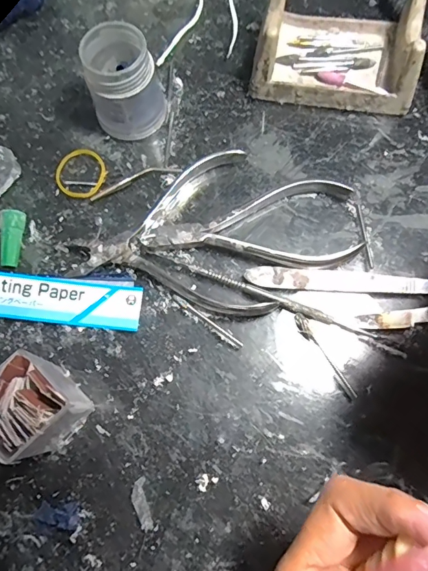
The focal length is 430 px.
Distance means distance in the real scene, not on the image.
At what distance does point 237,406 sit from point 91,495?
85mm

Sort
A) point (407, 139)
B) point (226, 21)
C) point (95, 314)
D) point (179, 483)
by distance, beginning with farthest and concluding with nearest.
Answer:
1. point (226, 21)
2. point (407, 139)
3. point (95, 314)
4. point (179, 483)

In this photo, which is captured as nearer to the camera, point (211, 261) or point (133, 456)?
point (133, 456)

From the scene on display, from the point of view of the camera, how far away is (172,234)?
244 mm

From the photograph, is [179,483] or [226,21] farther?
[226,21]

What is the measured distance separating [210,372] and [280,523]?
0.080 m

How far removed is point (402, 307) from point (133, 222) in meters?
0.160

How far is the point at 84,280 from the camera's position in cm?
24.3

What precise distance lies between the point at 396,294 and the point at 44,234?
0.672 feet

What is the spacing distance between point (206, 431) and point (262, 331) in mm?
61

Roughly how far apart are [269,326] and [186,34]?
21.0 cm

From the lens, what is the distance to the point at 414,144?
268mm

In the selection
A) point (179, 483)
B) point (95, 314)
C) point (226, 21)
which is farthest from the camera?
point (226, 21)

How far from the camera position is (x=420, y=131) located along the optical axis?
0.882 ft

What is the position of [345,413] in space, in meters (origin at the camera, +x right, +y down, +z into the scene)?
(0.068, 0.067, 0.225)

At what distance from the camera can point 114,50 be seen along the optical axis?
0.253m

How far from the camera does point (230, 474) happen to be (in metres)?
0.216

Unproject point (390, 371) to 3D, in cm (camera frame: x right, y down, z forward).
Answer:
(9.4, 4.6, 22.9)

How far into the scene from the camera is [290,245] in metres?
0.252

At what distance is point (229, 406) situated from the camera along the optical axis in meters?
0.227

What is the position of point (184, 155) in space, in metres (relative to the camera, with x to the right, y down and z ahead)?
(-0.018, -0.082, 0.270)

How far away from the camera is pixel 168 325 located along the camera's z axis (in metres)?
0.238

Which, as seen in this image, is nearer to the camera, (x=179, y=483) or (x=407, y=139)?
(x=179, y=483)
